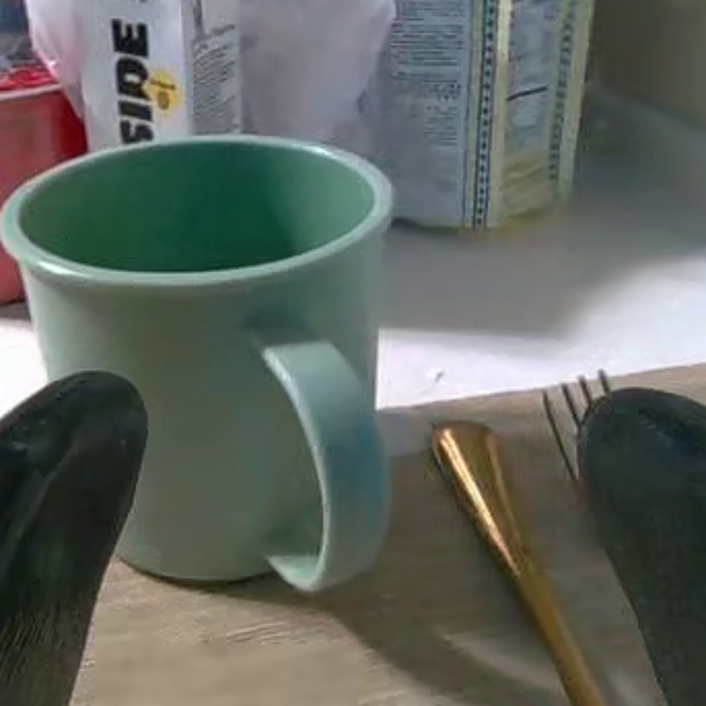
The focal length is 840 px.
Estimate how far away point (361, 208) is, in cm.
18.6
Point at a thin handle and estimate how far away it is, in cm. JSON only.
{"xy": [322, 369], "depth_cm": 14.3}
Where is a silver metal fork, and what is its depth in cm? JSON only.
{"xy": [569, 398], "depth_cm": 24.0}
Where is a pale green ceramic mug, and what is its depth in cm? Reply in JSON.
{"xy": [175, 305], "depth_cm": 14.6}
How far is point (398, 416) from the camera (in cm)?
23.8
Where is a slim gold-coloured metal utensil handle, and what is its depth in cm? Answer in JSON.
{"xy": [468, 455], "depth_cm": 22.0}
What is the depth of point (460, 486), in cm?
21.0
